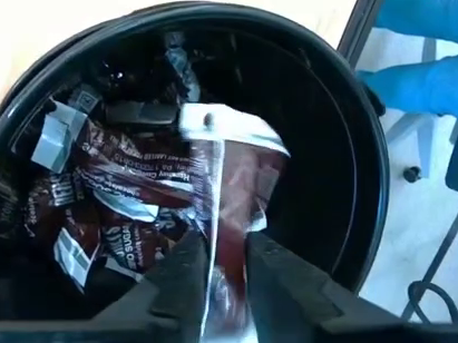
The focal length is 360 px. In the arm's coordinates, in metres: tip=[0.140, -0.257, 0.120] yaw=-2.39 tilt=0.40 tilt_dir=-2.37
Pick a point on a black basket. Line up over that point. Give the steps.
Black basket: at (337, 137)
Spot straight below the gripper: (130, 151)
Error right in the picture: about 0.059 m
Error up in the picture: about 0.025 m
Picture right, in the arm's axes = (cos(yaw), sin(yaw)) = (cos(-2.39), sin(-2.39)) = (-0.731, -0.683)
Picture up, in the arm's axes = (-sin(yaw), cos(yaw)) = (0.683, -0.731)
Move = error right * picture right + error up * picture up = 0.059 * (-0.731, -0.683) + 0.025 * (0.683, -0.731) = (-0.026, -0.059) m
New position = tip + move = (0.140, -0.257) + (-0.026, -0.059) = (0.114, -0.316) m
Distance to move = sqrt((-0.026)^2 + (-0.059)^2) = 0.064 m
Lined up before the move (within 0.02 m)? 0.064 >= 0.02, so no
